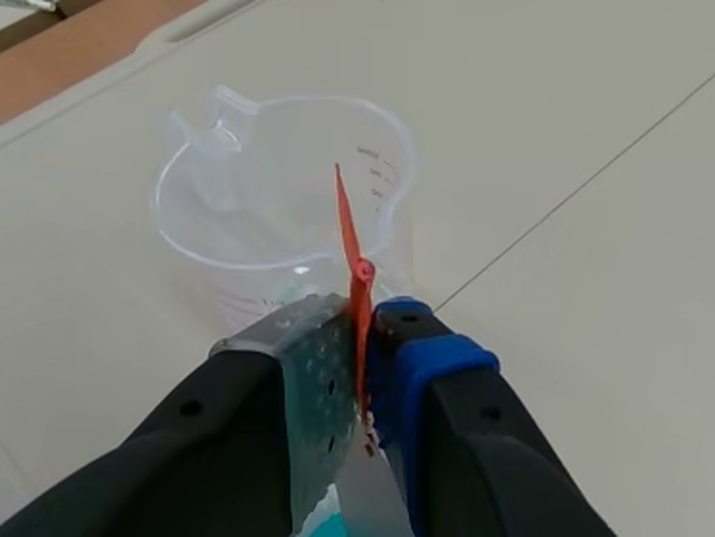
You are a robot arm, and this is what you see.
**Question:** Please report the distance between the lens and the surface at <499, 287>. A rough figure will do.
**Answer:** Its depth is about 34 cm.

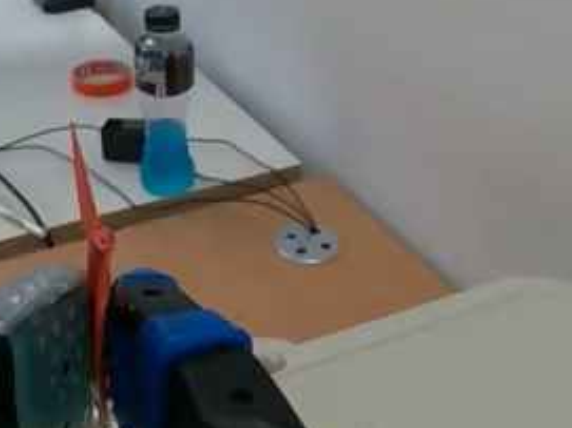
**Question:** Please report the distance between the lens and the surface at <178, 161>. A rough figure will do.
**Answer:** Its depth is about 103 cm.

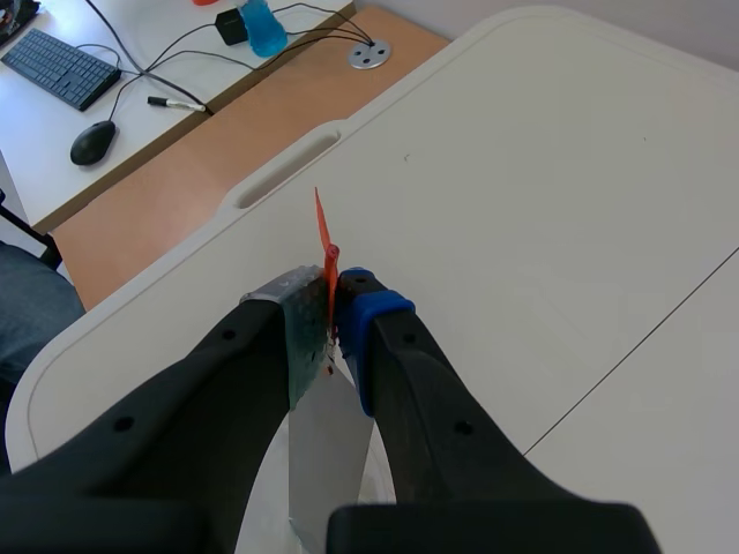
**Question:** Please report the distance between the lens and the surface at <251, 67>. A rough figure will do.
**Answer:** Its depth is about 82 cm.

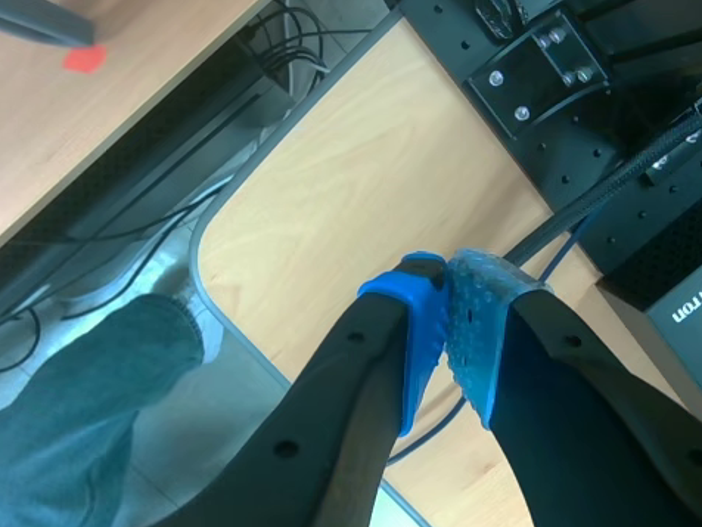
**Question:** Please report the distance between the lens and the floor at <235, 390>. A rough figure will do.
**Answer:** Its depth is about 125 cm.

